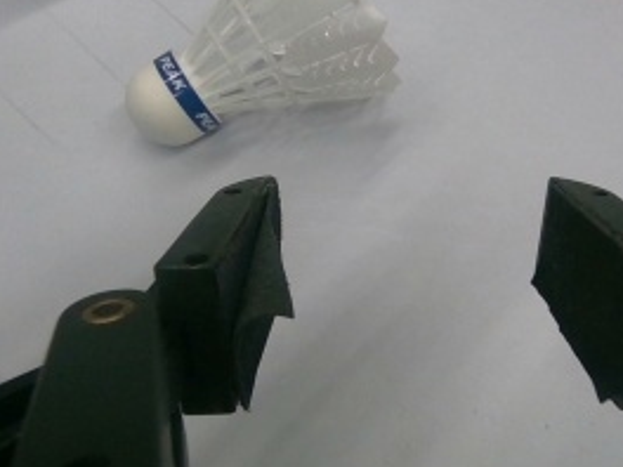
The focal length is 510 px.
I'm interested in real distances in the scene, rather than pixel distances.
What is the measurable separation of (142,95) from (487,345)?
0.130 metres

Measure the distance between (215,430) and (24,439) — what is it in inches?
3.79

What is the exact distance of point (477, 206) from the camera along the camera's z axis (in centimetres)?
17.2

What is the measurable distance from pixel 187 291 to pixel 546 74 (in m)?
0.175

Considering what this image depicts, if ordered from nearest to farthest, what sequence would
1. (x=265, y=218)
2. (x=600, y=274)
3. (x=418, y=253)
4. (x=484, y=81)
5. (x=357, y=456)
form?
(x=600, y=274) → (x=265, y=218) → (x=357, y=456) → (x=418, y=253) → (x=484, y=81)

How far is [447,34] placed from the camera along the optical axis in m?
0.197

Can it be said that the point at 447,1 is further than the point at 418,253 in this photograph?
Yes

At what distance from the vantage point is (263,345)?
0.311ft

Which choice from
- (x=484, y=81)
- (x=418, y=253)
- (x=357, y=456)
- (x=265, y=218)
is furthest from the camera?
(x=484, y=81)

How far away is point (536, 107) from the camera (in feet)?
0.614

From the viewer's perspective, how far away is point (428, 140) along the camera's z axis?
7.12 inches

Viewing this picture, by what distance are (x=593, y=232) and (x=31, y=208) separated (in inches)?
6.30

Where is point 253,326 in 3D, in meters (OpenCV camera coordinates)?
(-0.009, 0.016, 0.089)

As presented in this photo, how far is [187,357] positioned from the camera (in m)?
0.080

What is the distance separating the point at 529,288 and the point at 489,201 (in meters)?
0.033

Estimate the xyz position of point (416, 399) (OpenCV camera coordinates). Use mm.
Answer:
(32, 51, 151)

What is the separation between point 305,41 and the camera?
0.146m

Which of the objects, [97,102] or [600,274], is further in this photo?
[97,102]

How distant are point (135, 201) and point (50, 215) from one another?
2.5 centimetres

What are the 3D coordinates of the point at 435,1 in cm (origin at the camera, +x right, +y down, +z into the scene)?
(5.0, -9.4, 20.3)

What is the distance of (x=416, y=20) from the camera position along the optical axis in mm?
199

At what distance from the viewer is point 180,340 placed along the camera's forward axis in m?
0.079

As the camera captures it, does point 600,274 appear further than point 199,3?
No
